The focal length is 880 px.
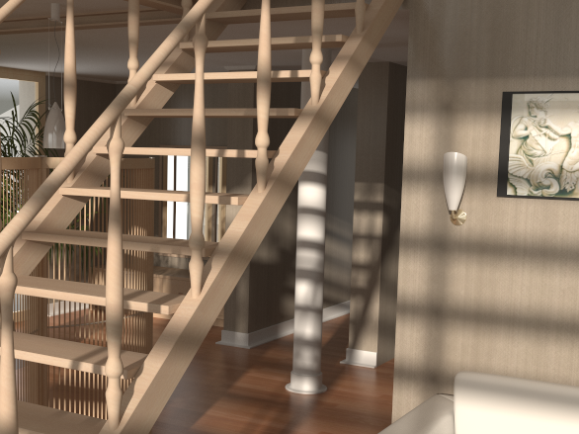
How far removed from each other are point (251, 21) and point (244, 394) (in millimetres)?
2738

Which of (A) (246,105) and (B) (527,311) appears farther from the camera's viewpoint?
(A) (246,105)

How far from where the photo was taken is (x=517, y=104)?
4.13m

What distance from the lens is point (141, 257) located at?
173 inches

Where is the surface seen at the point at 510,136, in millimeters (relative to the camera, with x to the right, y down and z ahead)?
(1028, -372, 4156)

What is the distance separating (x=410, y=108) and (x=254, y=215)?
5.04 ft

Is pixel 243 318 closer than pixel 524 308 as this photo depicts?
No

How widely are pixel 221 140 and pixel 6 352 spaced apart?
678cm

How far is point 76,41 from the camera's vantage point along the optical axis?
5916 millimetres

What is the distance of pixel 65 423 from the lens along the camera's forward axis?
2.64m

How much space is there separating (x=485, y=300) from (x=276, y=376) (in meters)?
2.69

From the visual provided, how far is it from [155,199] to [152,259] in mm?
1263

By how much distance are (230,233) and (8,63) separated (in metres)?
5.28

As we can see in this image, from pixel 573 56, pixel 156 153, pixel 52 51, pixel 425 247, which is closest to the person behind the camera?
pixel 156 153

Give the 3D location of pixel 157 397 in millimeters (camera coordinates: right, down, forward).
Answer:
(-408, 559, 2676)

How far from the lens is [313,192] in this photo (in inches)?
240

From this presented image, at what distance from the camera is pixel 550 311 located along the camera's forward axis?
13.5 ft

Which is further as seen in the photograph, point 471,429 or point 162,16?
point 162,16

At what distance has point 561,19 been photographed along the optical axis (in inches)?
159

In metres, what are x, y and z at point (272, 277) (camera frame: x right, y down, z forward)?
(-0.16, 0.54, 7.88)

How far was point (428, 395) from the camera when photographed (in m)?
4.42

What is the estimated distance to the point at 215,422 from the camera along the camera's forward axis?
5417 millimetres

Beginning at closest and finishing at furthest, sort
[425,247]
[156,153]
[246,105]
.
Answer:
[156,153], [425,247], [246,105]
